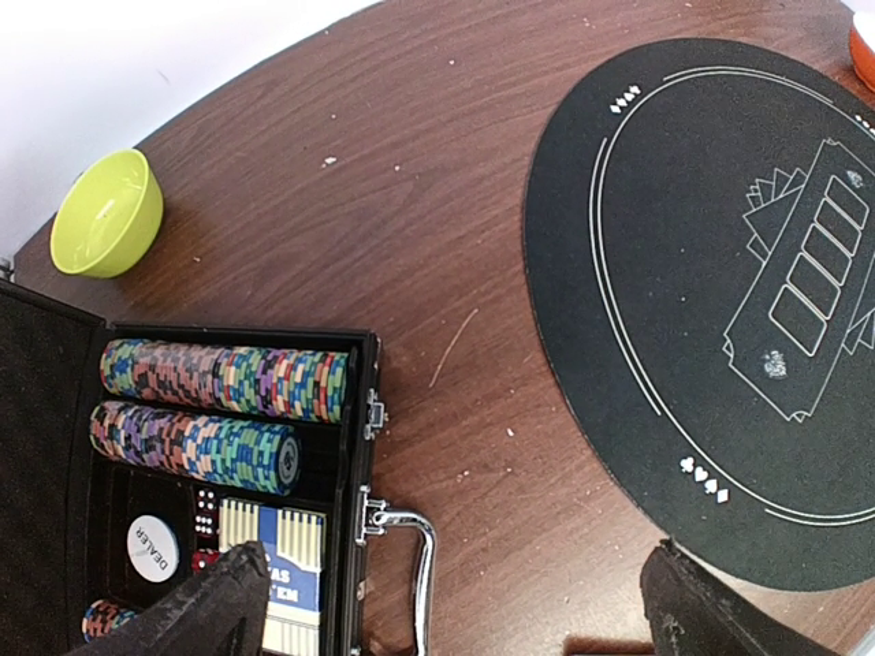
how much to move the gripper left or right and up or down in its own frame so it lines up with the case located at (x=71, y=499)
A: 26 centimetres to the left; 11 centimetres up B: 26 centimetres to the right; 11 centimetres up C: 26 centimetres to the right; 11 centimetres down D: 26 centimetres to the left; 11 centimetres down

D

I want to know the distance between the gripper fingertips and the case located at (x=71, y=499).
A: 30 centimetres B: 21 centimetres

A

